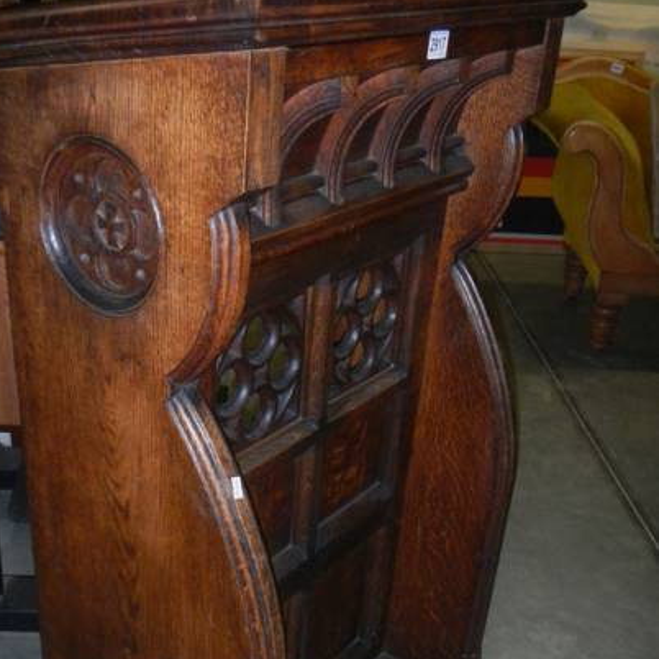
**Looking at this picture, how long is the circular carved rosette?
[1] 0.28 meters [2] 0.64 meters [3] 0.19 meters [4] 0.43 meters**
3

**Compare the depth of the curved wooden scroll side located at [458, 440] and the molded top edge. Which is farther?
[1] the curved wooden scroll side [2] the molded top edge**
1

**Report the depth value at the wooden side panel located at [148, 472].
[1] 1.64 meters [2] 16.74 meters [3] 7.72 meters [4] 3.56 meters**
1

